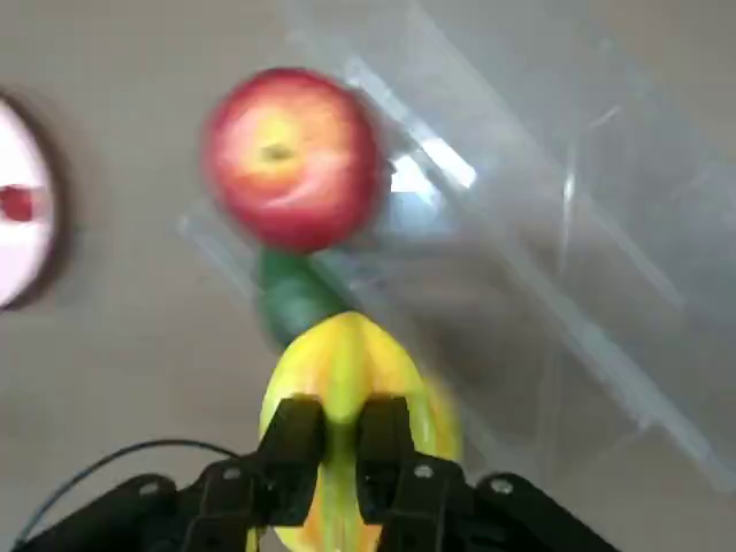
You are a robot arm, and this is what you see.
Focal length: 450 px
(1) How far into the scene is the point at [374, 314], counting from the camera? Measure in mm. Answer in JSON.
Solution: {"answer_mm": 345}
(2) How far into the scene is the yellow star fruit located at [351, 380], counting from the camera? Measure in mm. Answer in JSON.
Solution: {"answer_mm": 143}
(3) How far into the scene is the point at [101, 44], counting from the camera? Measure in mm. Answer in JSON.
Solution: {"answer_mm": 347}
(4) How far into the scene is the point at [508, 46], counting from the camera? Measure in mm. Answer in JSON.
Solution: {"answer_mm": 301}
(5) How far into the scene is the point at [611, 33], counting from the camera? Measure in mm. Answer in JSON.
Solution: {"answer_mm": 290}
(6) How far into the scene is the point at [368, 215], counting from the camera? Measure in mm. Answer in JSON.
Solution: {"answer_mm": 205}
